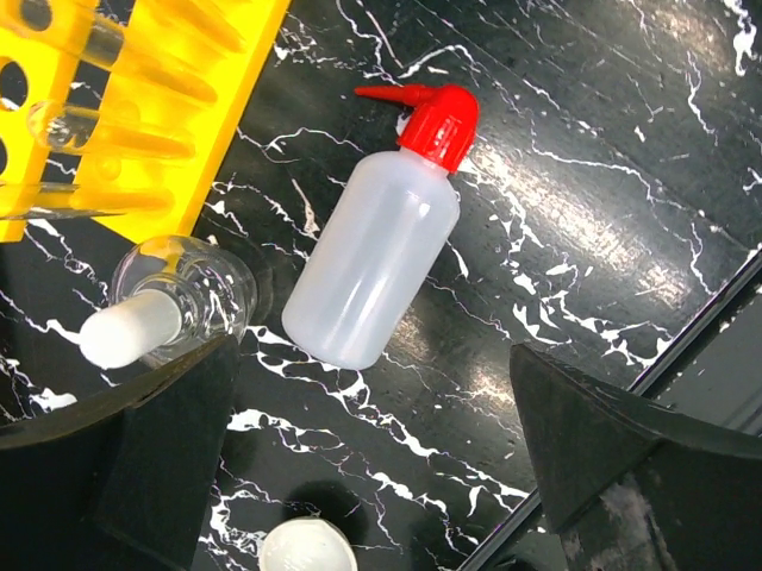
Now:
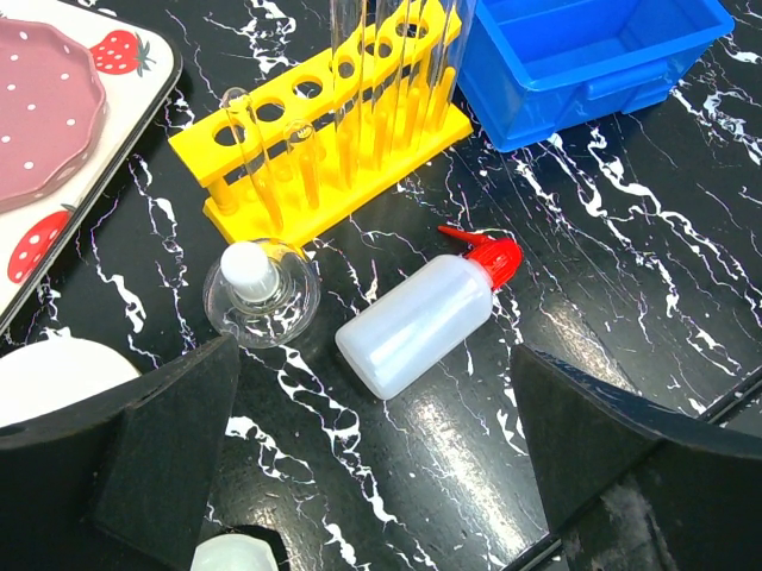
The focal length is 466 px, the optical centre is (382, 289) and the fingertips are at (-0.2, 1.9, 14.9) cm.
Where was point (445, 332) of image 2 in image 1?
[402, 271]
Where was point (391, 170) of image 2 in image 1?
[255, 34]
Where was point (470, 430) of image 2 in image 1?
[486, 339]
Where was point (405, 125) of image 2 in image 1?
out of view
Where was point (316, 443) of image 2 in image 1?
[328, 409]
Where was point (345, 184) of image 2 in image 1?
[203, 102]
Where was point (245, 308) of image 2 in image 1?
[168, 345]
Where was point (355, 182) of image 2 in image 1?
[215, 88]
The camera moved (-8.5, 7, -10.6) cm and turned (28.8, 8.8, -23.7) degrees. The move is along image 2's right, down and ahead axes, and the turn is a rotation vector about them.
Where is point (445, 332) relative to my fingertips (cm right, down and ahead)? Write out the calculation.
In image 1: (402, 271)
Lens distortion: small
Without the rotation = (402, 271) rotated by (-28.8, -8.8, 23.7) degrees = (282, 511)
Parallax in y = 511 - 332 = 179 px
Pixels from centre = 511 - 289 = 222 px
Depth = (focal length × move down - pixels from centre × move ahead) / parallax = (466 × 7 - 222 × (-10.6)) / 179 = (3262 - (-2353.2)) / 179 = 5615.2 / 179 = 31.4 cm
Right of the camera = (x - centre x) × depth / focal length = (445 - 382) × 31.4 / 466 = 4.2 cm
Down from the camera = (y - centre y) × depth / focal length = (332 - 289) × 31.4 / 466 = 2.9 cm
From the fingertips = (right, down, depth) - fingertips = (4.2, 2.9, 31.4) - (-0.2, 1.9, 14.9) = (4.4, 1.0, 16.5) cm
Between the fingers? no
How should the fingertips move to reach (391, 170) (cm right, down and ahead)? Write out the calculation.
In image 1: (255, 34)
Lens distortion: small
Without the rotation = (255, 34) rotated by (-28.8, -8.8, 23.7) degrees = (258, 242)
Parallax in x = 258 - 391 = -133 px
Pixels from centre = 258 - 382 = -124 px
Depth = (focal length × move right - pixels from centre × move ahead) / parallax = (466 × (-8.5) - (-124) × (-10.6)) / (-133) = (-3961 - 1314.4) / (-133) = -5275.4 / (-133) = 39.7 cm
Right of the camera = (x - centre x) × depth / focal length = (391 - 382) × 39.7 / 466 = 0.8 cm
Down from the camera = (y - centre y) × depth / focal length = (170 - 289) × 39.7 / 466 = -10.1 cm
From the fingertips = (right, down, depth) - fingertips = (0.8, -10.1, 39.7) - (-0.2, 1.9, 14.9) = (1.0, -12.0, 24.8) cm
Between the fingers? no
